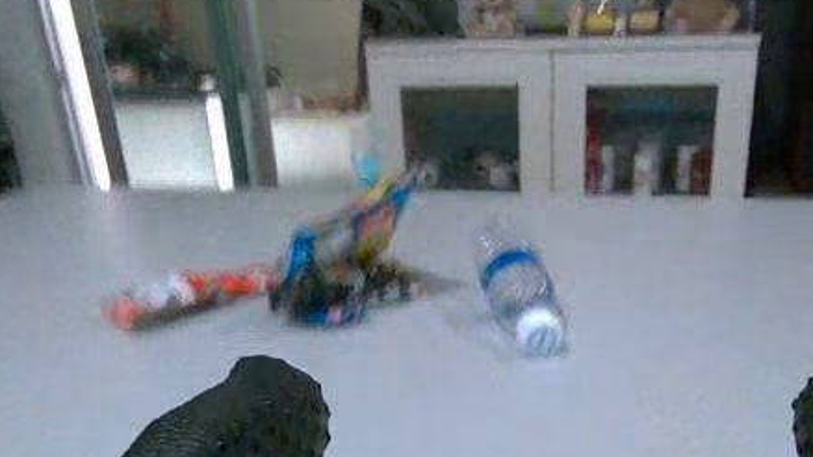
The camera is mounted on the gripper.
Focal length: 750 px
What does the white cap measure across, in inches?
Approximately 1.3 in

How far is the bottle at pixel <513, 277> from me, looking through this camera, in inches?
Approximately 21.6 in

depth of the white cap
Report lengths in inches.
Approximately 19.4 in

